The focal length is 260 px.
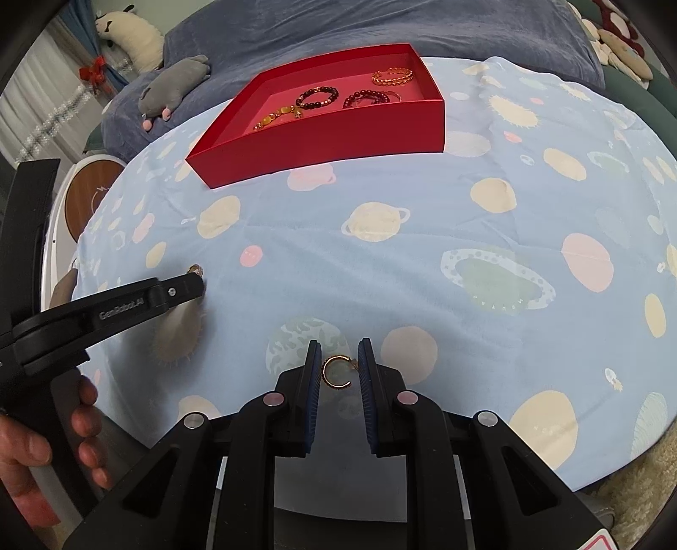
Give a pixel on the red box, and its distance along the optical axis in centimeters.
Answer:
(321, 131), 18.4 centimeters

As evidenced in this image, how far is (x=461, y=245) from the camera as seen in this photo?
5.79 inches

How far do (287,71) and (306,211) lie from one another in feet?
1.02

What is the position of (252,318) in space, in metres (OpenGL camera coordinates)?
(-0.057, -0.022, -0.163)

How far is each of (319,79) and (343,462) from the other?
466 millimetres

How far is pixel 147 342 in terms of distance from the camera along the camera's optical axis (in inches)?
7.13

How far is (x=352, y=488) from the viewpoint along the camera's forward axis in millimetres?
104

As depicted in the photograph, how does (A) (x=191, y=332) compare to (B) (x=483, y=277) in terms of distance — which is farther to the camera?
(A) (x=191, y=332)

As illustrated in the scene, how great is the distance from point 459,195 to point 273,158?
161 millimetres

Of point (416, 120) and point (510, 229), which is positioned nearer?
point (510, 229)

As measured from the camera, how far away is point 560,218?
134 millimetres

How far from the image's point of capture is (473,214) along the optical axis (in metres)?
0.15

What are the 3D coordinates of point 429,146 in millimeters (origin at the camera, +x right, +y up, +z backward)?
(73, 113, -184)

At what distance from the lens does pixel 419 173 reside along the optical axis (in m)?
0.18

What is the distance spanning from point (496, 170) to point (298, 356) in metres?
0.20

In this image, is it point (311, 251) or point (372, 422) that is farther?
point (311, 251)

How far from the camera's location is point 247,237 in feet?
0.65

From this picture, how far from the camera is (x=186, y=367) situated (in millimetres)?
160
